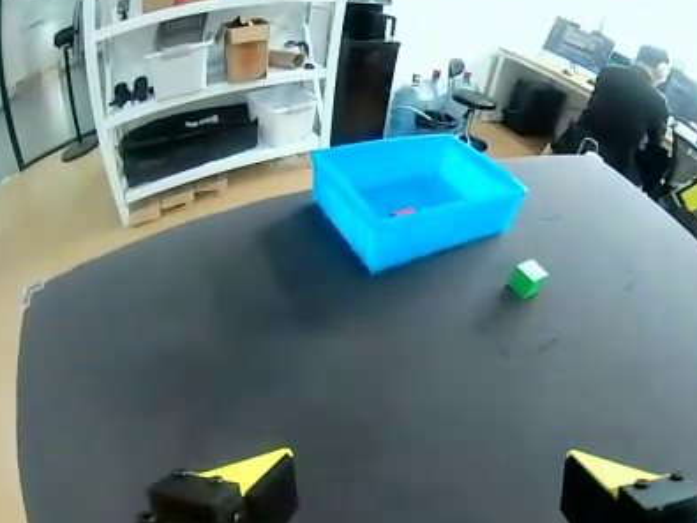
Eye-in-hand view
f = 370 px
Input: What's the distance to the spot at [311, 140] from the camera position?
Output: The scene depth at the spot at [311, 140] is 193.3 centimetres.
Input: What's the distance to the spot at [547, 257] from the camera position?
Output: The scene depth at the spot at [547, 257] is 44.3 centimetres.
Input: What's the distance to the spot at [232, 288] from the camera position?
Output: The scene depth at the spot at [232, 288] is 37.8 centimetres.
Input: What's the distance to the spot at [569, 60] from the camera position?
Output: The scene depth at the spot at [569, 60] is 233.1 centimetres.
